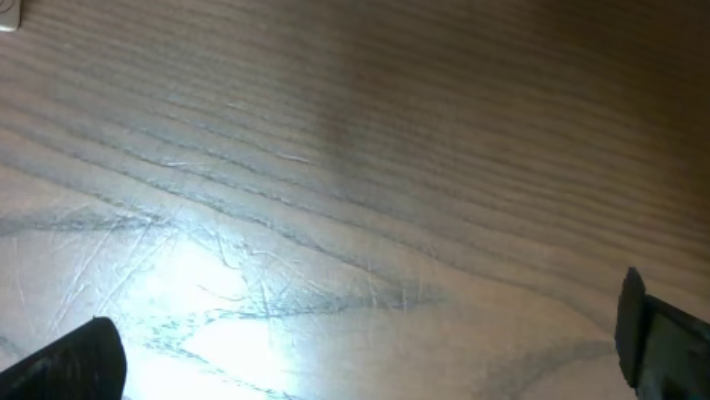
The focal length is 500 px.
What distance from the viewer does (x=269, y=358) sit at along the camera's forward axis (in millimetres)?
204

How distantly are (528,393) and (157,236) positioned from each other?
0.542 ft

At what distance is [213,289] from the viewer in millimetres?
198

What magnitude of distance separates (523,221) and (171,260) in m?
0.140

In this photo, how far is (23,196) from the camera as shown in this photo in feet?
0.617

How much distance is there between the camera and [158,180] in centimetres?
18.9

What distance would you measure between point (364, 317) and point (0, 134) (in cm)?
15.5

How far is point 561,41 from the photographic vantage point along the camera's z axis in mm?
185

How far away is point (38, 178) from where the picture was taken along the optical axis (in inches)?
7.36

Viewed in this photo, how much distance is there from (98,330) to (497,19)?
16.5 cm

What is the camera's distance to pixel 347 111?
18.7 centimetres

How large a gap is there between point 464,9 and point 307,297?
0.416 feet

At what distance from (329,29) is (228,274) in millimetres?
102

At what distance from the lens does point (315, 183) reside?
19.1 centimetres

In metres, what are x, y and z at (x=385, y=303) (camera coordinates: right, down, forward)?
(0.012, 0.041, 0.202)

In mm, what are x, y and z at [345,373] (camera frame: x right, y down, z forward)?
(-4, 71, 206)

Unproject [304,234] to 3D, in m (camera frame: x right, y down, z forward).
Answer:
(-0.020, 0.013, 0.195)

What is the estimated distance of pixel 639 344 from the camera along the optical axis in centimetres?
9.0
